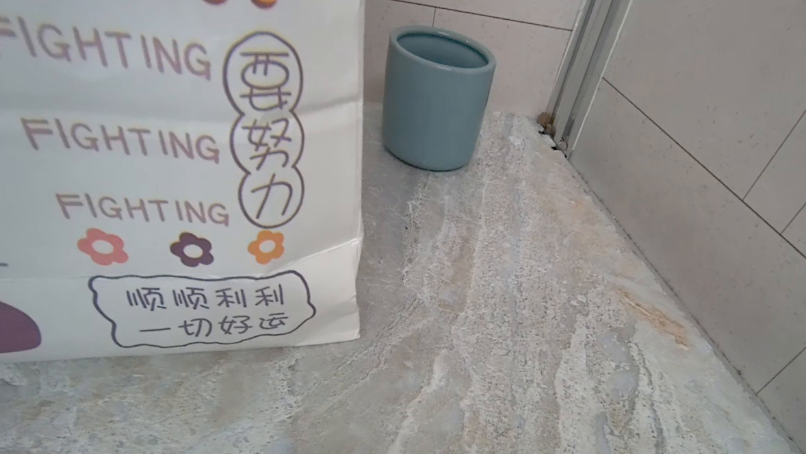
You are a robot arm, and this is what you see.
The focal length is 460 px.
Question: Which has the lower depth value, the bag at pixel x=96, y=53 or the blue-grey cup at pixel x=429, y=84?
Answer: The bag.

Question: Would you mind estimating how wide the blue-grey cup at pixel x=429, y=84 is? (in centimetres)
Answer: 7.3 cm.

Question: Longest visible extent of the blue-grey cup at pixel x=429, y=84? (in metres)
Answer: 0.103 m.

